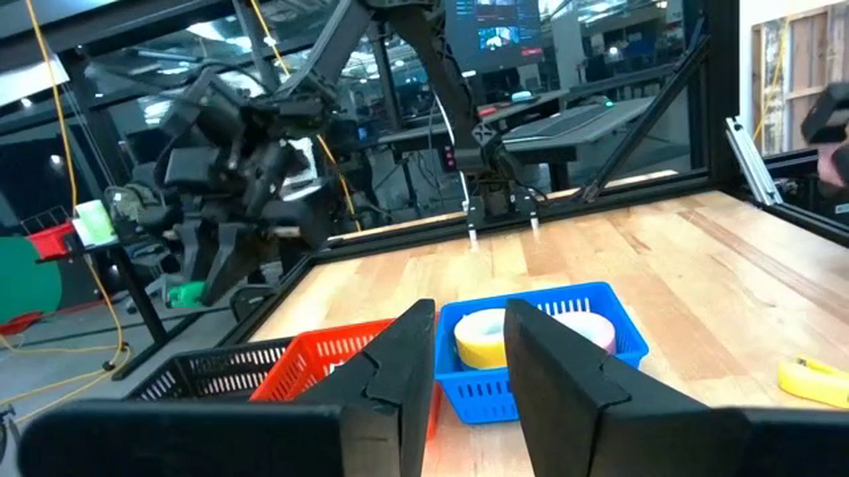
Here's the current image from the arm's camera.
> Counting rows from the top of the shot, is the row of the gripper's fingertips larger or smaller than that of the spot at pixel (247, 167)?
Larger.
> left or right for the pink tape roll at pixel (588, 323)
right
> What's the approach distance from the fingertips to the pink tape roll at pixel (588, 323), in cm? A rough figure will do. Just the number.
20
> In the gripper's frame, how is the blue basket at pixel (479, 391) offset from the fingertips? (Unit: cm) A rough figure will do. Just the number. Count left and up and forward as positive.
(-3, -15, 16)
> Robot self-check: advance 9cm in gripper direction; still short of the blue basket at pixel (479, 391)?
Yes.
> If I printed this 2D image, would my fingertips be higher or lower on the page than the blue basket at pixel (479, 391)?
Higher.
